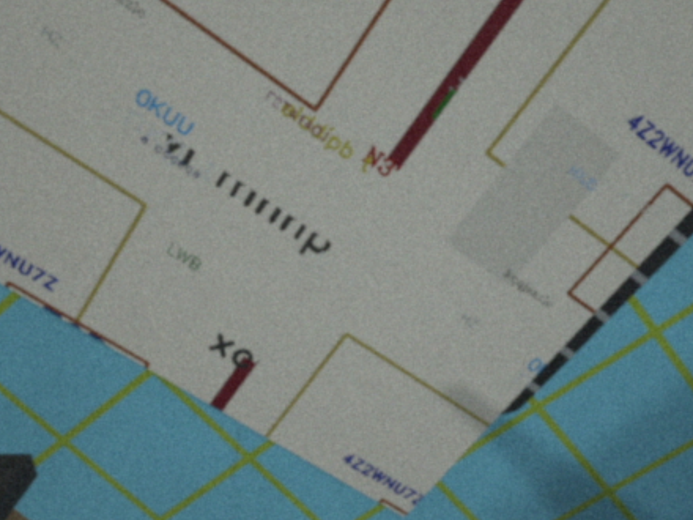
how about the spot at (419, 7), is it farther than 100 mm from the camera
=> yes
Compared with the spot at (374, 407), is the spot at (437, 170) closer to the camera?
=> yes
Which one's nearer, the spot at (478, 221) or the spot at (375, 516)? Answer in a sentence.
=> Between the spot at (478, 221) and the spot at (375, 516), the one more in the foreground is the spot at (478, 221).
Find the depth of the spot at (405, 240). In millimetres, please. Answer in a sentence.
=> The distance from the camera to the spot at (405, 240) comes out to 201 mm.
Check whether the distance from the camera to the spot at (380, 169) exceeds 400 mm.
=> no
